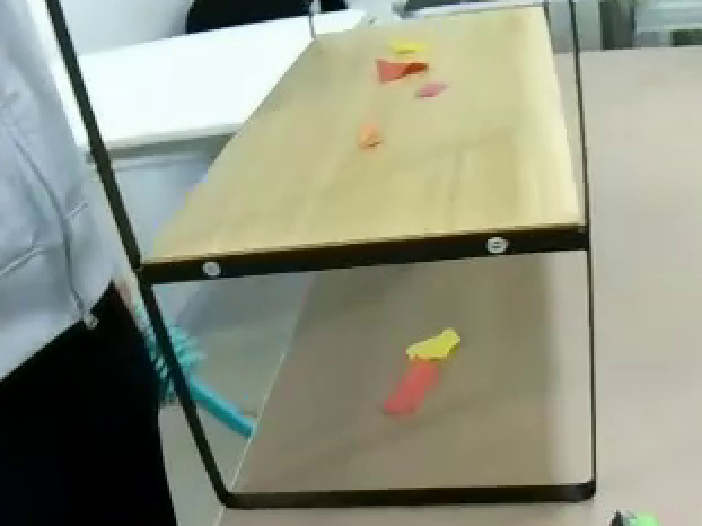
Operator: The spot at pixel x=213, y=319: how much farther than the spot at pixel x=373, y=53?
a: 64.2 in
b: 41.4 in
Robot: a
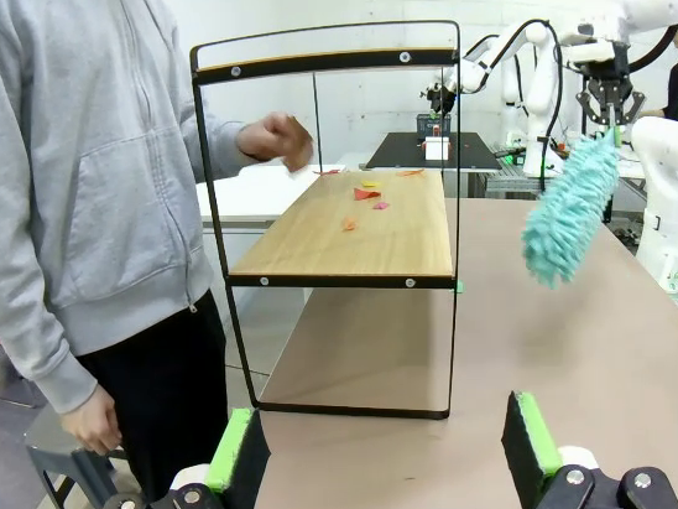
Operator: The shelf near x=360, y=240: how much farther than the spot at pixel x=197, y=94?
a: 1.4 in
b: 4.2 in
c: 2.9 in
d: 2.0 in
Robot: b
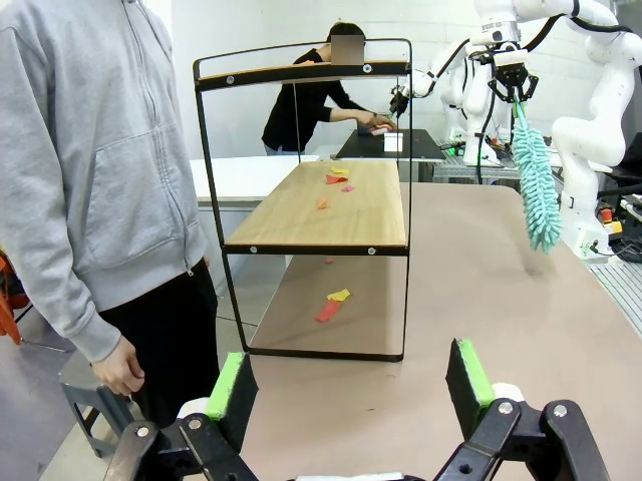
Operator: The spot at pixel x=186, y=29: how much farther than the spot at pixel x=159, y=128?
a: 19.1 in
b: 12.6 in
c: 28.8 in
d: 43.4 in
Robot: d
